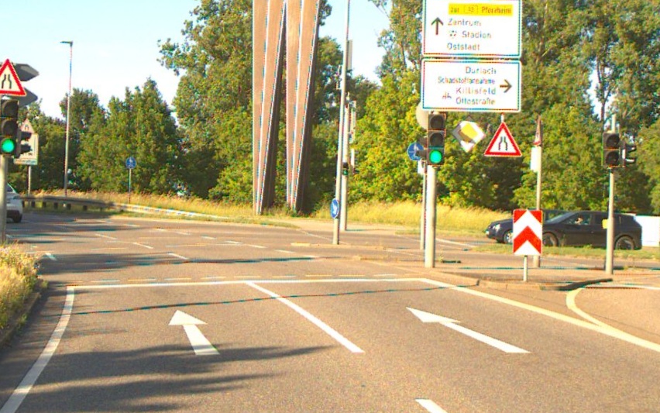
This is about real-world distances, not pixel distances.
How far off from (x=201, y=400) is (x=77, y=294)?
1108 centimetres

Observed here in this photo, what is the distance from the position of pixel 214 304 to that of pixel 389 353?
19.2 feet

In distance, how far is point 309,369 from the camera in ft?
38.0

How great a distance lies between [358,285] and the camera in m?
21.8

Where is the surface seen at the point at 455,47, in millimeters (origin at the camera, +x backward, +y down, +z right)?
(-28340, -3403, 2822)

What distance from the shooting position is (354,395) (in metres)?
10.1

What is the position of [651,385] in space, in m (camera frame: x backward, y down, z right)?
(-11.06, 1.48, 2.77)

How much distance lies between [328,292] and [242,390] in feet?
33.8

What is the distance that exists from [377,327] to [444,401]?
5404 millimetres

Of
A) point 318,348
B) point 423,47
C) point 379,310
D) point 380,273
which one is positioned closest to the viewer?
point 318,348

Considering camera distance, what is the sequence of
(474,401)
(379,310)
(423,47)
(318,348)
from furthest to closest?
1. (423,47)
2. (379,310)
3. (318,348)
4. (474,401)

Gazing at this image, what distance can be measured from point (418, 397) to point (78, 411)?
8.83 feet

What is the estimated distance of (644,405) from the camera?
1001 centimetres

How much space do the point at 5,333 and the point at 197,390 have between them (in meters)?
4.32

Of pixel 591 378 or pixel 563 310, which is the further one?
pixel 563 310

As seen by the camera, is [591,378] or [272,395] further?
[591,378]

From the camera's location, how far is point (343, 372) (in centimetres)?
1134

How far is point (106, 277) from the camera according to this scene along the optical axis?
2409 cm

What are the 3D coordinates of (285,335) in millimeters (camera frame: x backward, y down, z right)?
(-14346, 1414, -518)

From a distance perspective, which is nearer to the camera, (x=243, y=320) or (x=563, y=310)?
(x=243, y=320)

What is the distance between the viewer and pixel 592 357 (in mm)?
12870

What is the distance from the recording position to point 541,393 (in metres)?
10.4

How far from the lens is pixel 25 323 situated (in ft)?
50.6
